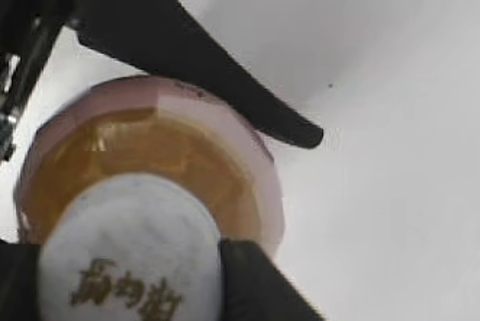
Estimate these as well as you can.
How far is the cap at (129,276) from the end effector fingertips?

~14 mm

